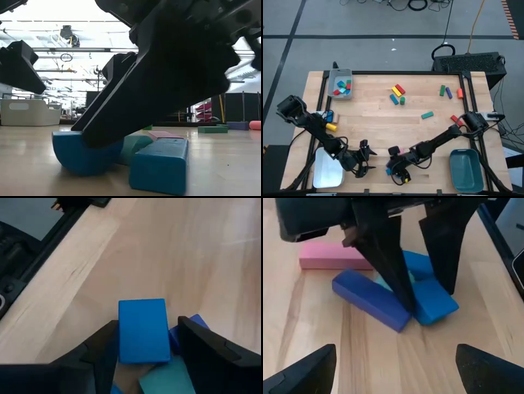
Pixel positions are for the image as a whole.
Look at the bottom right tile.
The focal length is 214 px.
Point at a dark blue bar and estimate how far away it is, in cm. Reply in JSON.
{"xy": [369, 300], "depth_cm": 18.9}
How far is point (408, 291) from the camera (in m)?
0.175
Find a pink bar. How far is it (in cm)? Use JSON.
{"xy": [334, 256], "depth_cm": 21.7}
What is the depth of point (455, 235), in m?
0.179
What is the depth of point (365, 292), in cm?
19.4
